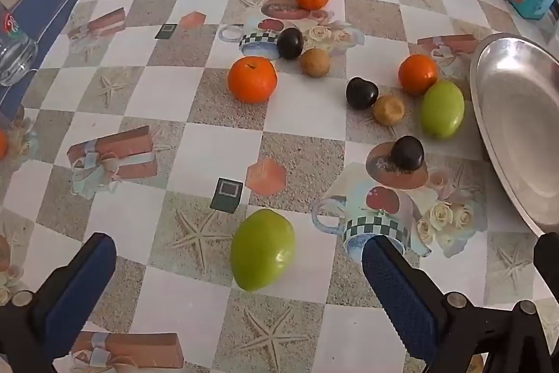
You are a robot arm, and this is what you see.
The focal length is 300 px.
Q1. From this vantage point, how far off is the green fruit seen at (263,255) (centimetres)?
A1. approx. 16.3 centimetres

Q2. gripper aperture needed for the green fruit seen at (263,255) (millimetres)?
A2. approx. 49 millimetres

